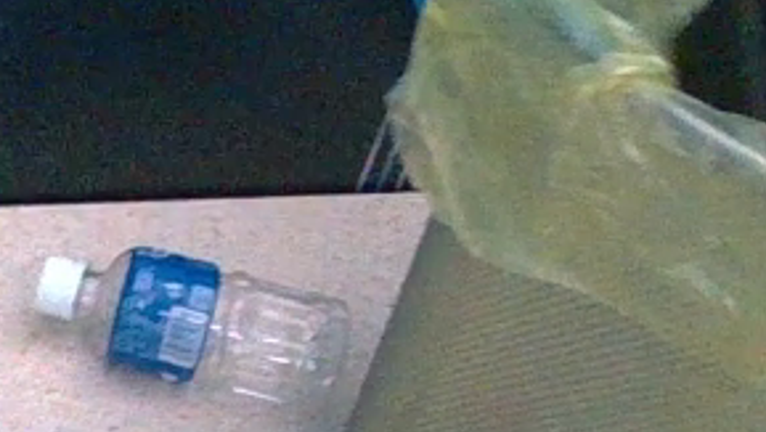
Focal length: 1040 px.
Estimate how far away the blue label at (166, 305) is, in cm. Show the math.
Actual span ≈ 6.2 cm
Edge pixels: (149, 373), (179, 255)
Span in the image = √((179 − 149)² + (373 − 255)²) = 122 px
Distance = focal length × actual span / span in the image = 1040 × 6.2 / 122 = 52.9 cm
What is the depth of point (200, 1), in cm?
60.4
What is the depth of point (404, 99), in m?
0.367
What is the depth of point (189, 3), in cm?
60.1
